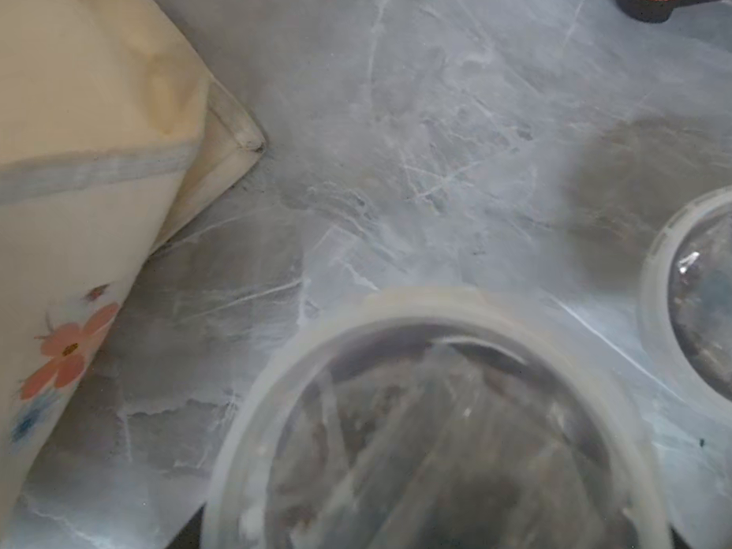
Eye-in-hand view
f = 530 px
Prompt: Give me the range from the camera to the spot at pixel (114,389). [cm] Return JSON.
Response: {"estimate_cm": 27.9}

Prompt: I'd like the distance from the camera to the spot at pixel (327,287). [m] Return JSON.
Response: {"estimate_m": 0.254}

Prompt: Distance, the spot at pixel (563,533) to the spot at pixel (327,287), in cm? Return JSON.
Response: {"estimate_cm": 18.3}

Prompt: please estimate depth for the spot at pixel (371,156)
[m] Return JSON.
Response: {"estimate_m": 0.256}

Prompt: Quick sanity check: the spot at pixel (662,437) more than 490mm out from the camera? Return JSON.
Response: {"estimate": false}

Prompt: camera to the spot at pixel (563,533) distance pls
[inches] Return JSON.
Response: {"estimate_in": 3.1}

